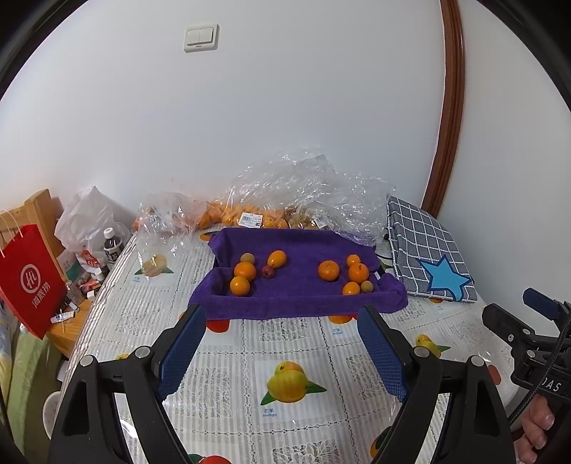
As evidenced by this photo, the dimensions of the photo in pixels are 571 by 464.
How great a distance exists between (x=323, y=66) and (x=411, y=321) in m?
0.646

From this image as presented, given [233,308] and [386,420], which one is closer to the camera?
[386,420]

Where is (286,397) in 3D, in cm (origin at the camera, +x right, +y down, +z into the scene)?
(0.5, 19.0, 23.1)

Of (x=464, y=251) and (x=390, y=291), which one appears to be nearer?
(x=390, y=291)

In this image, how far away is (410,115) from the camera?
52.1cm

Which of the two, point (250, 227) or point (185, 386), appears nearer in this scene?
point (185, 386)

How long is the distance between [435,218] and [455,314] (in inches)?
18.49

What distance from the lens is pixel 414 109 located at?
50.9 cm

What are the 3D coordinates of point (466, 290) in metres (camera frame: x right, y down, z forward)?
(0.434, 0.101, 0.374)

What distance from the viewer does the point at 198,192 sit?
599 mm

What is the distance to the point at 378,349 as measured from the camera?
0.085m

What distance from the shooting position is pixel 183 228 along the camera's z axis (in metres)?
0.460

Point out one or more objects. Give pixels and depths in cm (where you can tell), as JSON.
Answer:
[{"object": "purple towel", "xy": [303, 303], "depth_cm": 33.3}, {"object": "small dark red fruit", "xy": [267, 272], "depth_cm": 40.0}, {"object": "red paper bag", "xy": [30, 278]}]

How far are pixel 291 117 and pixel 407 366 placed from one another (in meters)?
0.600

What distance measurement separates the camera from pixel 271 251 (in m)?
0.478

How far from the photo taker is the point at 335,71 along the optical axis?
443mm

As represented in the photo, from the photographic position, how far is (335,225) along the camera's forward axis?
51.5 cm

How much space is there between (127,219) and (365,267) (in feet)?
2.382
